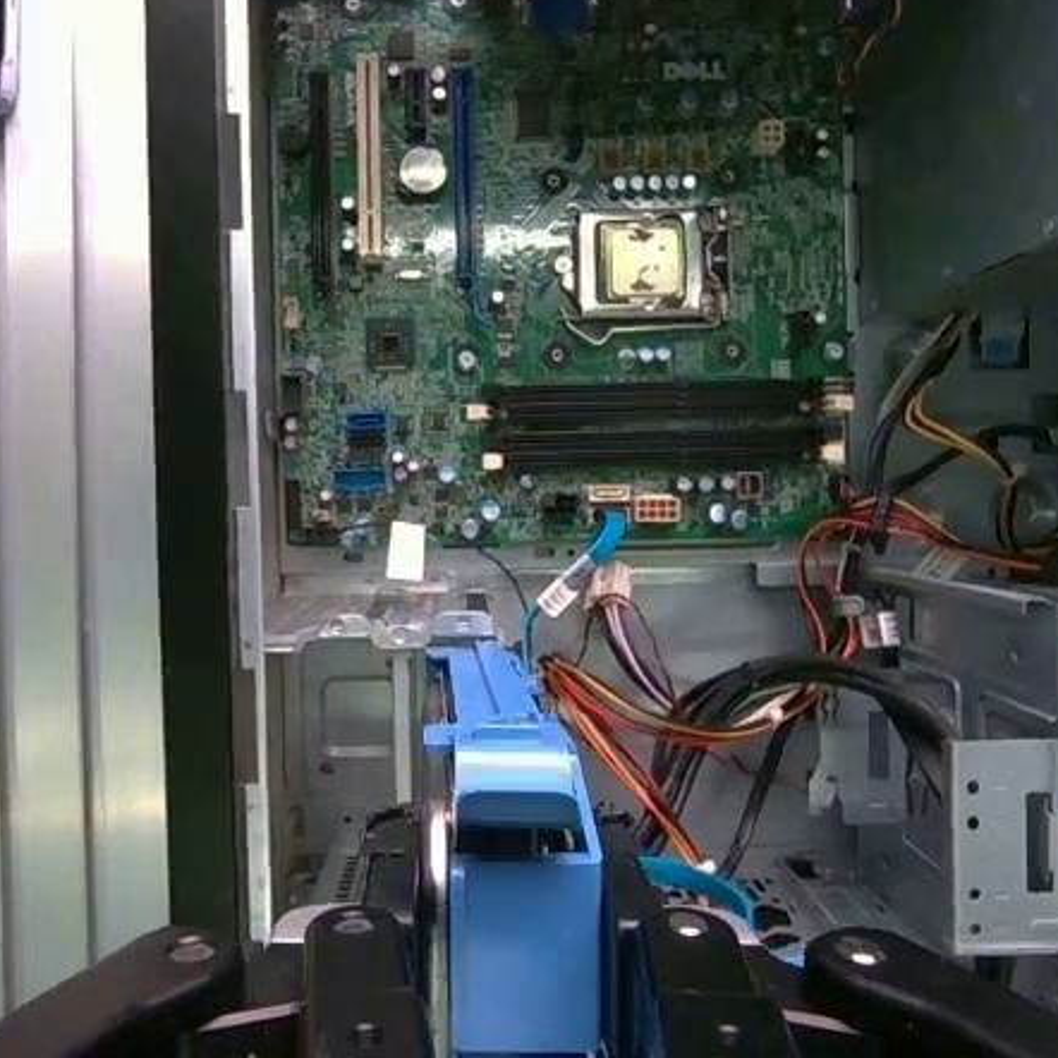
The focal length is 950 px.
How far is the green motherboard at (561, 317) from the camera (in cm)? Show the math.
Actual size ≈ 22.7 cm
Opposite edges: (561, 10), (561, 542)
Apparent size = 542 − 10 = 532 px
Distance = focal length × actual size / apparent size = 950 × 22.7 / 532 = 40.5 cm
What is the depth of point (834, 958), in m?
0.10
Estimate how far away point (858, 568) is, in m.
0.39
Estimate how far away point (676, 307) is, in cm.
40.3
